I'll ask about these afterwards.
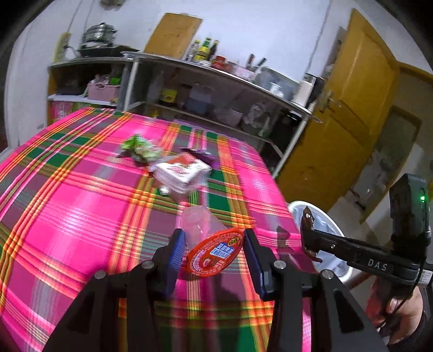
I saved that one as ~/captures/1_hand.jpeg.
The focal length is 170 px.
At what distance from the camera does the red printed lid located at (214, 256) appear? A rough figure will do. 11 cm
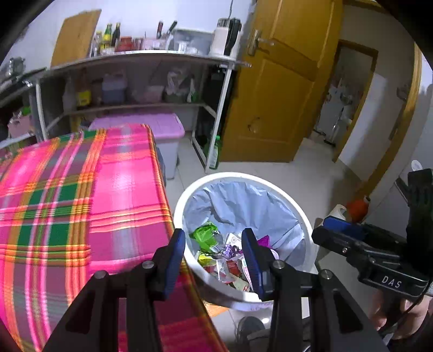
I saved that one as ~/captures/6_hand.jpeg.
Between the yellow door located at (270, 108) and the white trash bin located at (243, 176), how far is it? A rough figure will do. 96 cm
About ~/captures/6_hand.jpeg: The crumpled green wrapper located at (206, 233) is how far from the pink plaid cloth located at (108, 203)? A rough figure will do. 17 cm
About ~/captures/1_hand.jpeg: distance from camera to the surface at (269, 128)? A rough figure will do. 121 cm
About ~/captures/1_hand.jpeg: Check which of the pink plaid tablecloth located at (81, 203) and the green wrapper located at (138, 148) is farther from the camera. the green wrapper
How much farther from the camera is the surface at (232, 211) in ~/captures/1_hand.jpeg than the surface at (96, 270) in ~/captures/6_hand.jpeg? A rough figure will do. 12 cm
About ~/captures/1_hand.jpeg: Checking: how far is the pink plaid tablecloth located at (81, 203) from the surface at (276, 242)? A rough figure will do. 27 cm
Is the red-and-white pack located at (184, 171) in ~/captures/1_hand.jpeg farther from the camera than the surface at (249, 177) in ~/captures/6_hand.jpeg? no
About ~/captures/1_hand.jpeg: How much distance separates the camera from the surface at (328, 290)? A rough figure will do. 5 cm
